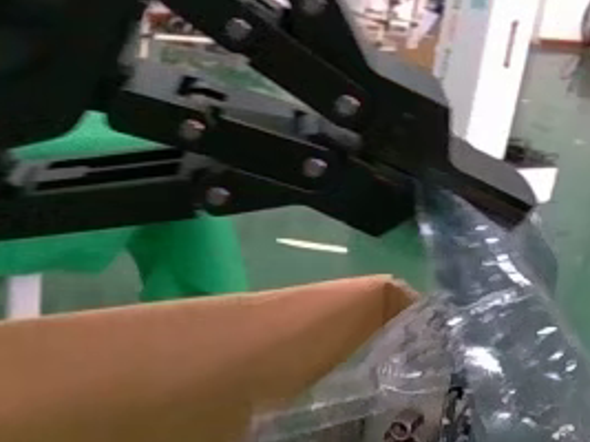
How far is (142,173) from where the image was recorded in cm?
19.8

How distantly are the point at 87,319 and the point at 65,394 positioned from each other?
0.146 ft

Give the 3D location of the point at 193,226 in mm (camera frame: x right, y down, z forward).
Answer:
(-165, 9, 1444)

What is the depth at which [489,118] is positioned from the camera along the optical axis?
3.141 meters

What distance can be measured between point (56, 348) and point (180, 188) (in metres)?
0.298

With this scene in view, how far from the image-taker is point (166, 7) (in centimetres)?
17.3

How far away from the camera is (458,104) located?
3.106 metres

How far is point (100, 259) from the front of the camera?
4.530 feet

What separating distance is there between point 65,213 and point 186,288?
1.266 meters

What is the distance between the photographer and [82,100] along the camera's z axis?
178mm

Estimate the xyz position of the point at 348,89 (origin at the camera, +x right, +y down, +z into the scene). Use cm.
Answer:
(1.1, -2.7, 17.8)

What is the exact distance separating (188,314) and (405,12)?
526.8 cm

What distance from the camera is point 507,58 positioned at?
308.7 cm

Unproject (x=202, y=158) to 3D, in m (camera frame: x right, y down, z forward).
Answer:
(-0.020, -0.014, 0.195)

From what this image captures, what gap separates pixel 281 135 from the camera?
7.26 inches

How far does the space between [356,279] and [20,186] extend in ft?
1.249

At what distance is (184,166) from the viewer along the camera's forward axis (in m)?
0.194
